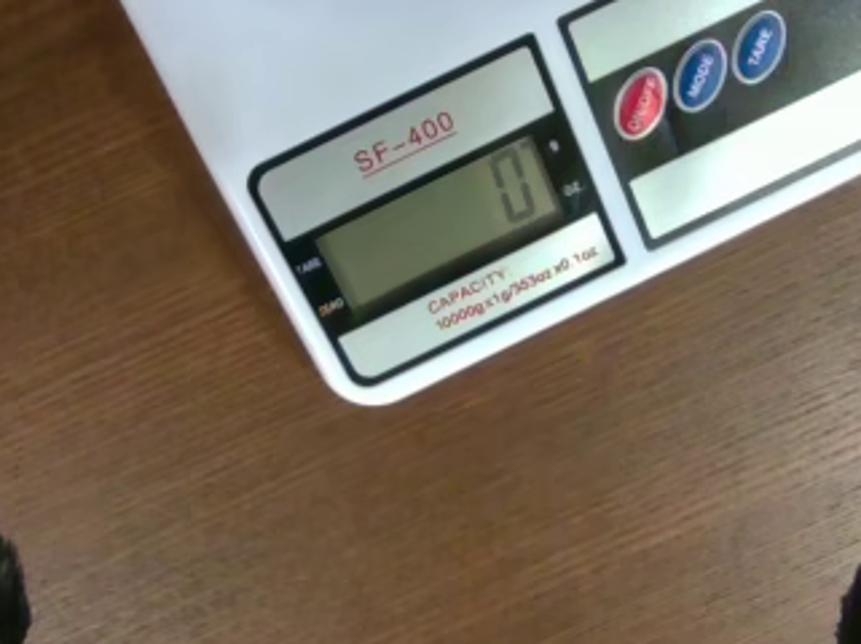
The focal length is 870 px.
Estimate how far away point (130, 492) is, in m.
0.21
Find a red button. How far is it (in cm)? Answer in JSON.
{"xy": [642, 103], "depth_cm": 18.9}
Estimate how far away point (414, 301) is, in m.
0.19
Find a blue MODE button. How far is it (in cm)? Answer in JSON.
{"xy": [760, 44], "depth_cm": 18.9}
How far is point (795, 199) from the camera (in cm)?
20.0
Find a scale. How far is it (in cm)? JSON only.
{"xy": [521, 25], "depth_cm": 18.2}
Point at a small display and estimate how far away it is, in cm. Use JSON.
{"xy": [486, 205], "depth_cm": 19.1}
